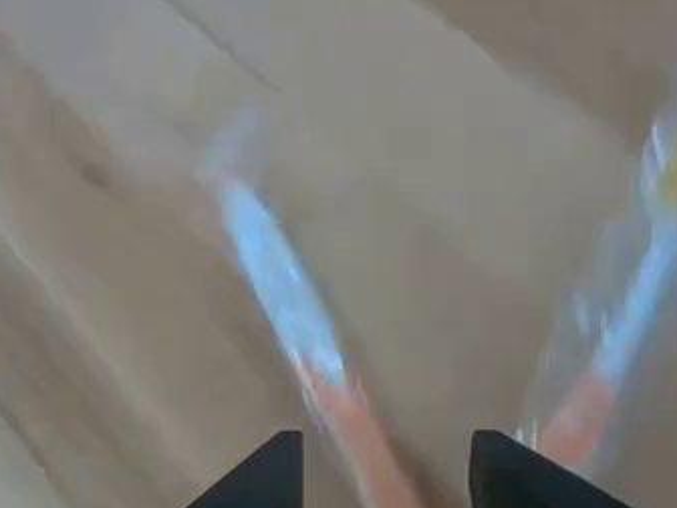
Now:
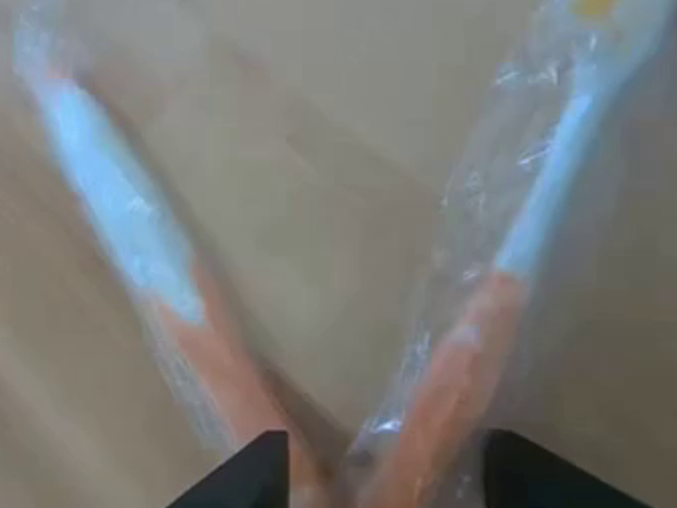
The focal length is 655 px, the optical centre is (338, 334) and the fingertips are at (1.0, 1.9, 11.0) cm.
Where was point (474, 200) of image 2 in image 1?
[580, 317]
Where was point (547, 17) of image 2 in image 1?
[640, 195]
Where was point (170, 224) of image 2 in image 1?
[316, 303]
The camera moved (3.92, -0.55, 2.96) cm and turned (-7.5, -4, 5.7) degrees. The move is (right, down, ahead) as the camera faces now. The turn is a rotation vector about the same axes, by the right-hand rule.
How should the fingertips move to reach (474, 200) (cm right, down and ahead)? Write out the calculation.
In image 1: (580, 317)
Lens distortion: small
Corrected for the turn = (580, 317) rotated by (7.5, 4, -5.7) degrees = (630, 201)
Parallax in x = 630 - 474 = 156 px
Pixels from centre = 630 - 338 = 292 px
Depth = (focal length × move right - pixels from centre × move ahead) / parallax = (655 × 3.92 - 292 × 2.96) / 156 = (2567.6 - 864.32) / 156 = 1703.28 / 156 = 10.9 cm
Right of the camera = (x - centre x) × depth / focal length = (474 - 338) × 10.9 / 655 = 2.3 cm
Down from the camera = (y - centre y) × depth / focal length = (200 - 334) × 10.9 / 655 = -2.2 cm
From the fingertips = (right, down, depth) - fingertips = (2.3, -2.2, 10.9) - (1.0, 1.9, 11.0) = (1.3, -4.1, -0.1) cm
Between the fingers? no
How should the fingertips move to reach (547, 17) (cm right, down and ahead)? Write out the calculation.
In image 1: (640, 195)
Lens distortion: small
Corrected for the turn = (640, 195) rotated by (7.5, 4, -5.7) degrees = (690, 61)
Parallax in x = 690 - 547 = 143 px
Pixels from centre = 690 - 338 = 352 px
Depth = (focal length × move right - pixels from centre × move ahead) / parallax = (655 × 3.92 - 352 × 2.96) / 143 = (2567.6 - 1041.92) / 143 = 1525.68 / 143 = 10.7 cm
Right of the camera = (x - centre x) × depth / focal length = (547 - 338) × 10.7 / 655 = 3.4 cm
Down from the camera = (y - centre y) × depth / focal length = (17 - 334) × 10.7 / 655 = -5.2 cm
From the fingertips = (right, down, depth) - fingertips = (3.4, -5.2, 10.7) - (1.0, 1.9, 11.0) = (2.4, -7.1, -0.3) cm
Between the fingers? no
